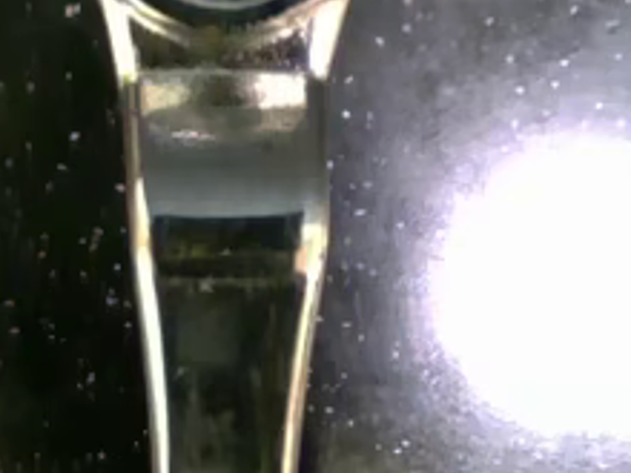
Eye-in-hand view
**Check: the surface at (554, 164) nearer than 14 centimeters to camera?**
yes

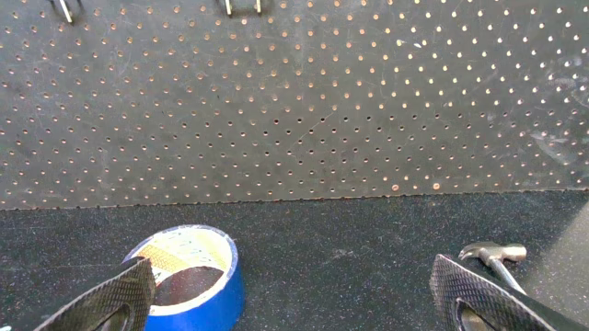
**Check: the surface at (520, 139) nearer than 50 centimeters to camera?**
yes

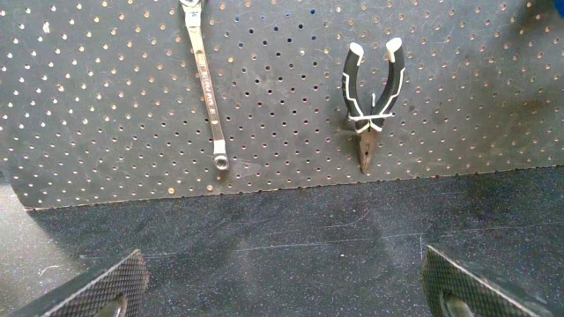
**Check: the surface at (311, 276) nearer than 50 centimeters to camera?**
yes

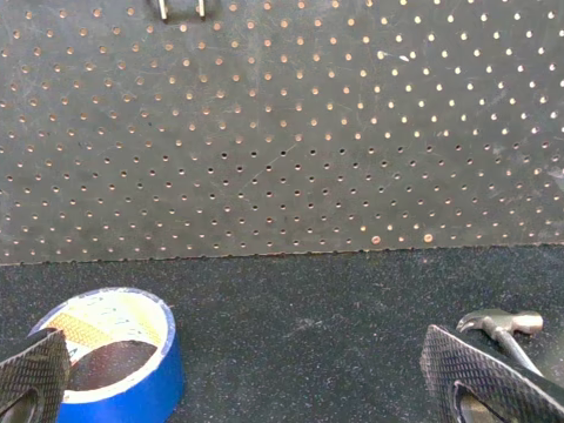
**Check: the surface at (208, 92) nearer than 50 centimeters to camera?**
yes

